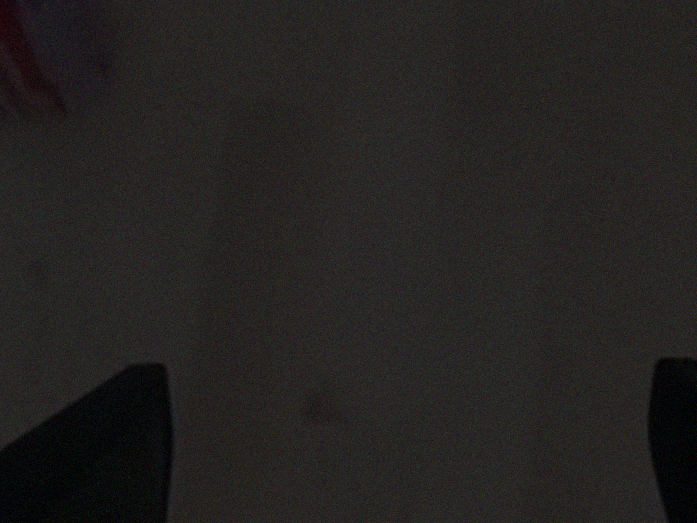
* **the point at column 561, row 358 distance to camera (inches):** 16
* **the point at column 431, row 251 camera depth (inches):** 16
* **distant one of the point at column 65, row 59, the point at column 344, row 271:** point at column 344, row 271
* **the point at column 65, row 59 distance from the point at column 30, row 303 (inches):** 4
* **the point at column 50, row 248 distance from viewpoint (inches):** 15
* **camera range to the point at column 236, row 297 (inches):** 15
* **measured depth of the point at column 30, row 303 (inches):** 15
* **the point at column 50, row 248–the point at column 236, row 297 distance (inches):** 3
